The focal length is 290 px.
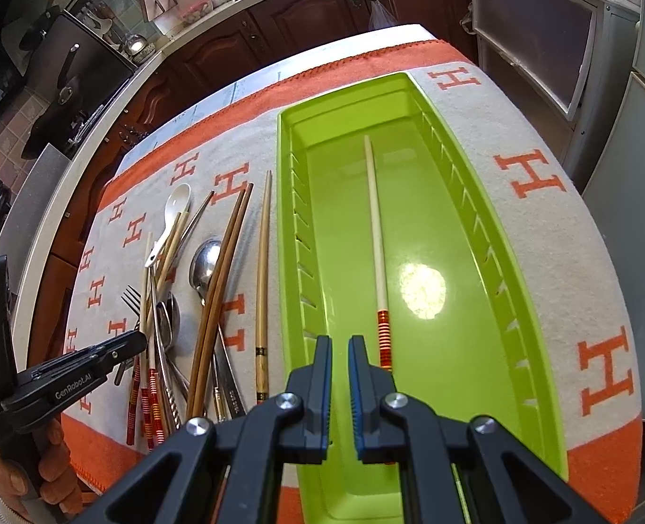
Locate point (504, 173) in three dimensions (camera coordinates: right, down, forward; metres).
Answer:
(0.136, -0.068, 0.179)

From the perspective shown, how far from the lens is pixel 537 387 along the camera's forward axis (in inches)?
3.68

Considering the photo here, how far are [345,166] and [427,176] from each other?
0.228ft

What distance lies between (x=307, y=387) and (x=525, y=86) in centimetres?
92.2

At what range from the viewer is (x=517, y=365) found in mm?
116

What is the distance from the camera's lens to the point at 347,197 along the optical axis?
0.712 ft

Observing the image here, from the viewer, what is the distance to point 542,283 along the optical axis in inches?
5.49

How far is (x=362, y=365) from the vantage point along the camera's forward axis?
3.83 inches

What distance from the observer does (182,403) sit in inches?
7.79

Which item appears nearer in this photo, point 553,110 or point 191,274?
point 191,274

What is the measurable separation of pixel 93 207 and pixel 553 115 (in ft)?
3.741

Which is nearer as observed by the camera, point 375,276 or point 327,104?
point 375,276

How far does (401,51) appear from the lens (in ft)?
0.973

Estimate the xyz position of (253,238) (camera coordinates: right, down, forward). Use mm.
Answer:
(-58, -20, 239)

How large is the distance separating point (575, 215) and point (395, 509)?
21.8cm

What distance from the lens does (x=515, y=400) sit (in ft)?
0.386

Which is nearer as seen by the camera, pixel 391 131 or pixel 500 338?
pixel 500 338

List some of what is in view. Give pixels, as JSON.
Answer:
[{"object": "green plastic tray", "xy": [522, 274]}]
